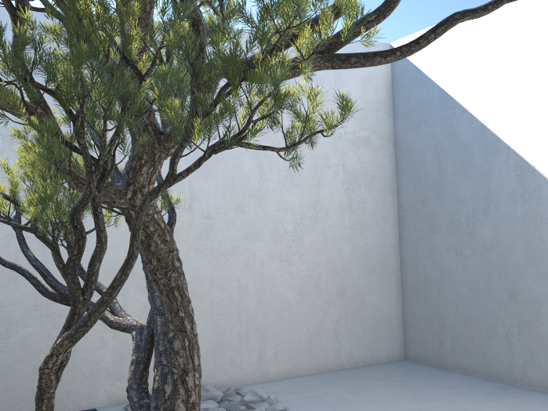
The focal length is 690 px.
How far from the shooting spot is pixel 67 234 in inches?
92.5

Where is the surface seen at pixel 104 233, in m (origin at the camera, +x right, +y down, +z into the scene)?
(-0.37, 0.06, 1.49)

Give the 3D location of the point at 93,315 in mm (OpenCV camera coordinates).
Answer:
(-384, 234, 1461)

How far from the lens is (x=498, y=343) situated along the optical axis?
5.09m

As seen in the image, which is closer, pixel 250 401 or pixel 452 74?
pixel 250 401

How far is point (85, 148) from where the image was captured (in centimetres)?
134

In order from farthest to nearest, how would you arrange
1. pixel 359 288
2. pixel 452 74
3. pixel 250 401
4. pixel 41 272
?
pixel 359 288, pixel 452 74, pixel 250 401, pixel 41 272

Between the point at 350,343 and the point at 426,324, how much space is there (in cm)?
65

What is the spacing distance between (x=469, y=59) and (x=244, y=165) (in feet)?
6.16

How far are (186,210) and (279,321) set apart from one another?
3.83ft

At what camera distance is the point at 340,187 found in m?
5.80

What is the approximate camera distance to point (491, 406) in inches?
174

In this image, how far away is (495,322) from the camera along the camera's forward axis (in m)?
5.11

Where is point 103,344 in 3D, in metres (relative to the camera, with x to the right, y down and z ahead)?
(-1.20, 0.97, 4.81)

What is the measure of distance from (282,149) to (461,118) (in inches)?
171

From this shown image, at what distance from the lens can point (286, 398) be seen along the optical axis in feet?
15.8

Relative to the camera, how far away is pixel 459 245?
5421 mm

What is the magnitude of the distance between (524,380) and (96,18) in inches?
172

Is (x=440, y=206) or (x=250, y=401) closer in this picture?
(x=250, y=401)

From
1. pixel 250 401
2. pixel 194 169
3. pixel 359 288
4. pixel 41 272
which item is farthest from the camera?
pixel 359 288

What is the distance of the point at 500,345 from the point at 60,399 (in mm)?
3140

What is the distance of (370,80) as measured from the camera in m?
6.00

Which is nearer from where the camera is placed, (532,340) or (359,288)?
(532,340)
